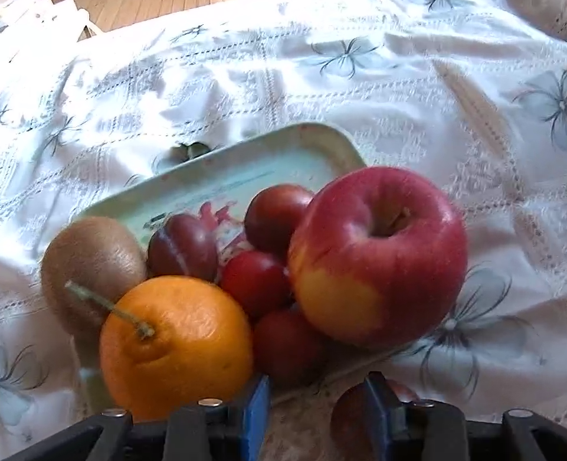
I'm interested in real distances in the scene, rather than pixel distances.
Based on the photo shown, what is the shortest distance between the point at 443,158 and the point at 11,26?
3.119ft

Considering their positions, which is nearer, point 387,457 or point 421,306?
point 387,457

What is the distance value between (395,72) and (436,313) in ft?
0.73

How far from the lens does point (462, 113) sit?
27.1 cm

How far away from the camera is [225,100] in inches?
12.92

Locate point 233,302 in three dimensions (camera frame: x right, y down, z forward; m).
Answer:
(-0.022, 0.031, 0.189)

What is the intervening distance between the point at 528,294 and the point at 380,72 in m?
0.21

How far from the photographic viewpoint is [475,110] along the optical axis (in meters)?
0.27

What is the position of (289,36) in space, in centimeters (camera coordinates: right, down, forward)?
(0.4, -18.5, 39.1)

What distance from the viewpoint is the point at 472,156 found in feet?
0.81

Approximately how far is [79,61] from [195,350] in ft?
1.53

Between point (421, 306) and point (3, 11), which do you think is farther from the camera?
point (3, 11)

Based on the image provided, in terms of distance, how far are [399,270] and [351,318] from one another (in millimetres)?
26

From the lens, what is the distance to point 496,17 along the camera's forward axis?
371 mm

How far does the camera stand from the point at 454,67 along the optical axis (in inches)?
11.85

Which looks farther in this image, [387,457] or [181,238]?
[181,238]

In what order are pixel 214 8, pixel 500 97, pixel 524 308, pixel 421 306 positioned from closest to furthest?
pixel 421 306
pixel 524 308
pixel 500 97
pixel 214 8

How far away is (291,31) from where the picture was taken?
39.5 cm

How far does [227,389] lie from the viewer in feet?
0.55

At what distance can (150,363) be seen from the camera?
0.15m

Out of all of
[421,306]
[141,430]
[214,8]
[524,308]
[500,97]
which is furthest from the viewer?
[214,8]

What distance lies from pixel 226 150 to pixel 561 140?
0.711 ft

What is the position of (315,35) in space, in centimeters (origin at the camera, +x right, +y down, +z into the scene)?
(2.8, -18.5, 38.7)
